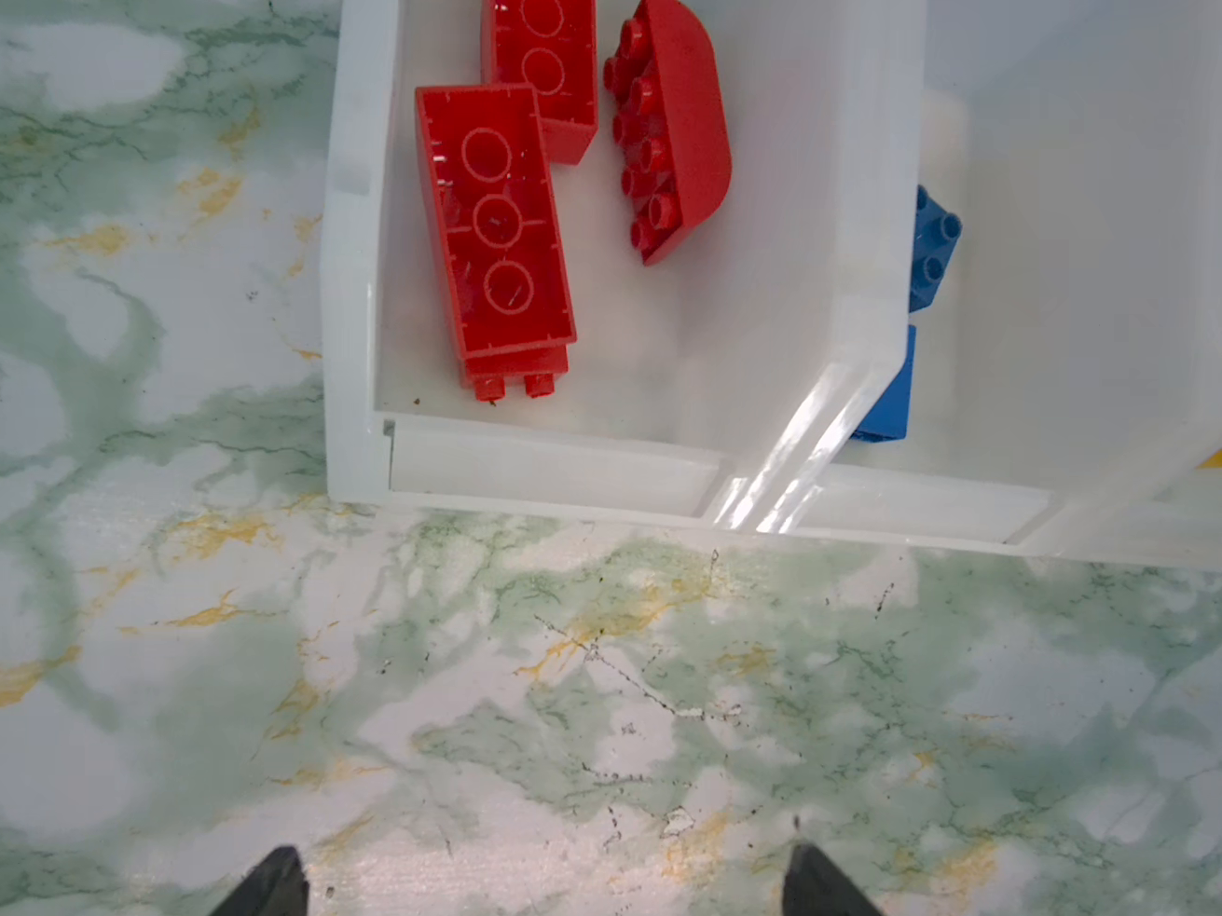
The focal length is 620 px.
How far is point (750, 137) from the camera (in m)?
0.187
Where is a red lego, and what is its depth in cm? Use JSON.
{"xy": [548, 44], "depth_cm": 18.5}
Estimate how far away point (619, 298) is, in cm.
21.2
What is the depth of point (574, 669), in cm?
21.1
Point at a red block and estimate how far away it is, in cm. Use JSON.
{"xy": [661, 75], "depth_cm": 18.2}
